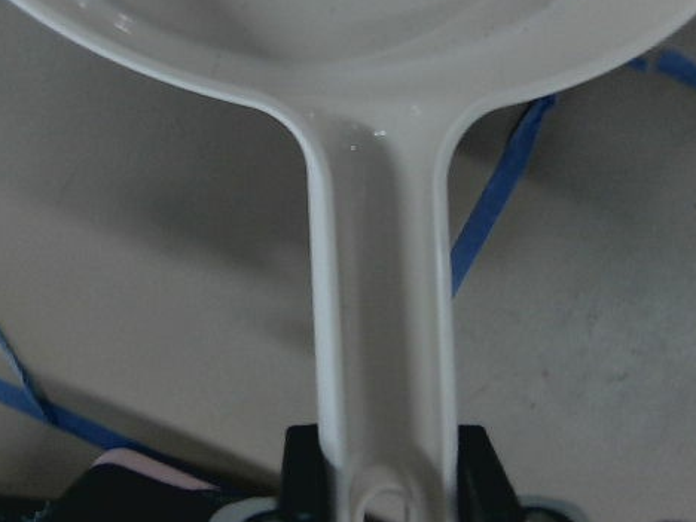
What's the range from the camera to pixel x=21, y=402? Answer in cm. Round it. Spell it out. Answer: twenty-nine centimetres
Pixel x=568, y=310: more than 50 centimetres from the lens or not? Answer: nope
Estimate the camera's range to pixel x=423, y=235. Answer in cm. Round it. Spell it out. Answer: fifteen centimetres
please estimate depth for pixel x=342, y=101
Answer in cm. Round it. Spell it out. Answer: fifteen centimetres
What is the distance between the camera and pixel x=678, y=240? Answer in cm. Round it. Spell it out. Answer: twenty-seven centimetres
